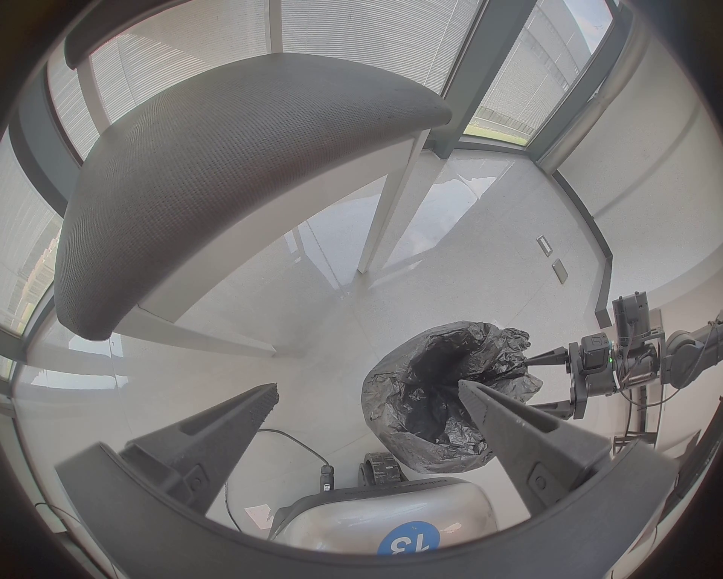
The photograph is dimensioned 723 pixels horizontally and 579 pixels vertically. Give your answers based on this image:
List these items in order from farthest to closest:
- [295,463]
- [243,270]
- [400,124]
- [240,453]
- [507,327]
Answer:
[507,327], [243,270], [295,463], [400,124], [240,453]

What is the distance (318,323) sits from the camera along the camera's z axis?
19.04 inches

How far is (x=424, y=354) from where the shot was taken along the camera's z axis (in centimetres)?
26.2

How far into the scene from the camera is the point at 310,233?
56.7 centimetres

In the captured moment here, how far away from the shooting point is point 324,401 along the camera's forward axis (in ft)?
1.386

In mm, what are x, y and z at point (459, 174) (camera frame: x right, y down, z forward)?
(495, -587, 836)

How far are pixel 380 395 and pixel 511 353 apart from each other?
0.775 feet

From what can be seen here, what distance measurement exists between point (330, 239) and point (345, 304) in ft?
0.674

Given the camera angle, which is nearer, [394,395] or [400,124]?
[400,124]

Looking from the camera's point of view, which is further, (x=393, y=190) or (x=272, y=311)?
(x=272, y=311)

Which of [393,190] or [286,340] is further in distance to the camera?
[286,340]

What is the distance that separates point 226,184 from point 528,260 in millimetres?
1067

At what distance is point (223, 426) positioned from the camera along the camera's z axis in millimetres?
51

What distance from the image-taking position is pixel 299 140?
0.266 ft

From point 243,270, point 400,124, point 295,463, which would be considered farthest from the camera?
point 243,270

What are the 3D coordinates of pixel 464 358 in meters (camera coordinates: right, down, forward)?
(0.179, 0.120, 0.307)

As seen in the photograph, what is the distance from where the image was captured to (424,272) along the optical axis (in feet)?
1.946

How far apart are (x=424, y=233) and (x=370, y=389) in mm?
553

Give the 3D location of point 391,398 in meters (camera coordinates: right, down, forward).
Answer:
(0.039, 0.142, 0.235)

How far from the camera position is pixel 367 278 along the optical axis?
551 mm

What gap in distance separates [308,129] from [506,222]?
3.422 ft

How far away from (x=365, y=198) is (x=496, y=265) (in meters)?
0.565

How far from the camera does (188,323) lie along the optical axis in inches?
5.61
